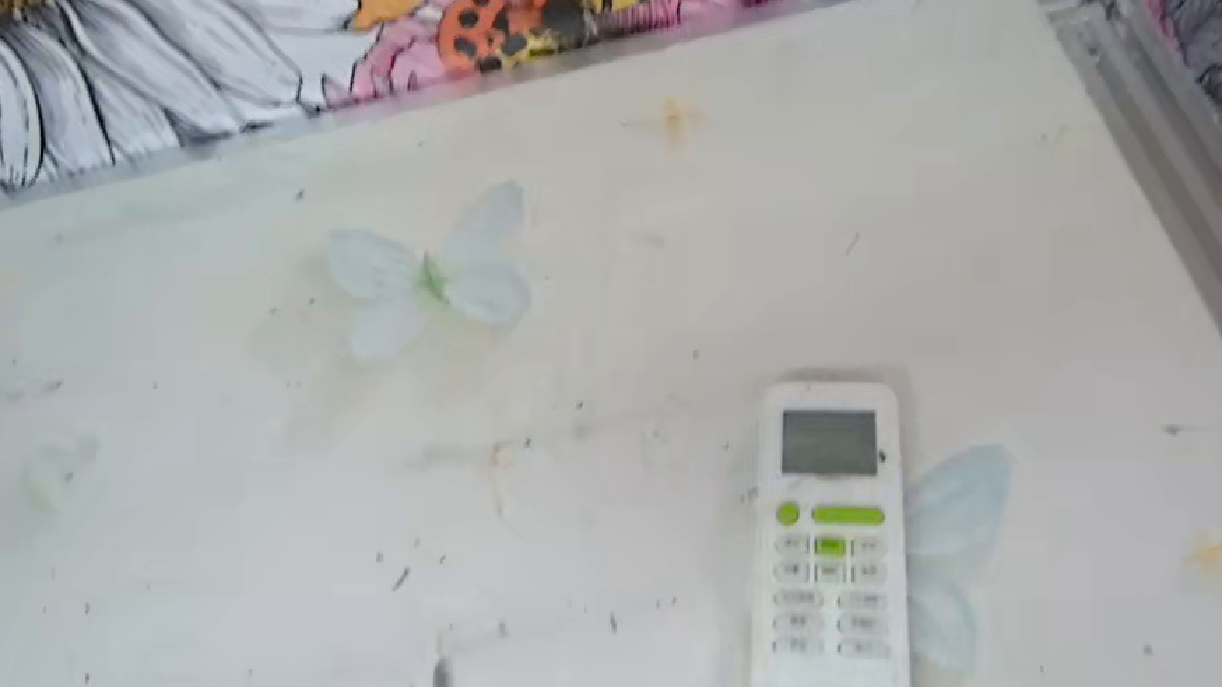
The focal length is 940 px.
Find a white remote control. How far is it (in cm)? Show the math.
Position in the image: (831, 572)
Edge pixels: (754, 572), (908, 576)
Size in pixels = √((908 - 754)² + (576 - 572)²) = 154 px
True size ≈ 5.7 cm
Depth = focal length × true size / size in pixels = 940 × 5.7 / 154 = 34.8 cm
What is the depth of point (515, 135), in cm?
49.8
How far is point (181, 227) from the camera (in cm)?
50.0
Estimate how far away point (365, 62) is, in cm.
53.5
